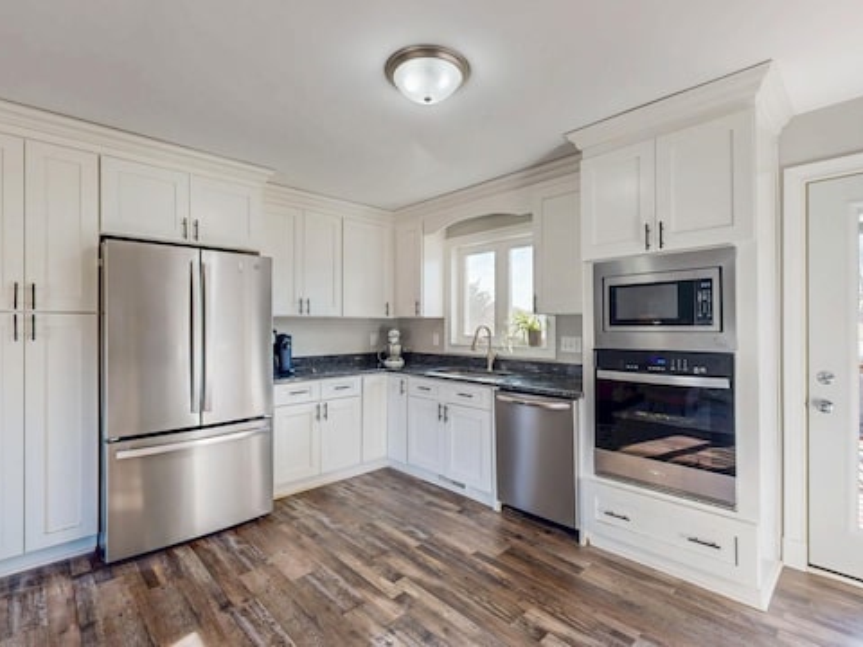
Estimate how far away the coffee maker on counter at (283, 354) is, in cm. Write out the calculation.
Edges: (282, 332), (284, 377)
Real span ≈ 37.6 cm
Span in pixels = √((284 − 282)² + (377 − 332)²) = 45 px
Focal length ≈ 460 px
Distance from the camera = focal length × real span / span in pixels = 460 × 37.6 / 45 = 384.4 cm
